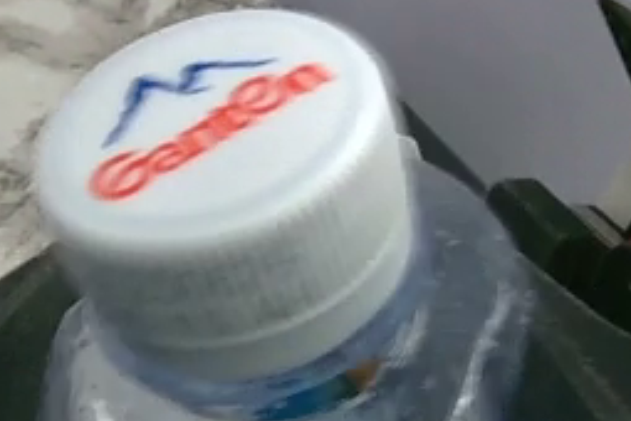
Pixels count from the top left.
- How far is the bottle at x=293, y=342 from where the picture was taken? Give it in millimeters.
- 87mm.
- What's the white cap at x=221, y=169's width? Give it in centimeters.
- 3.1cm.
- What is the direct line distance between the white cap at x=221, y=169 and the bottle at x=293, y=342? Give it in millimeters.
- 18mm.
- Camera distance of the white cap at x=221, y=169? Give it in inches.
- 3.1in.
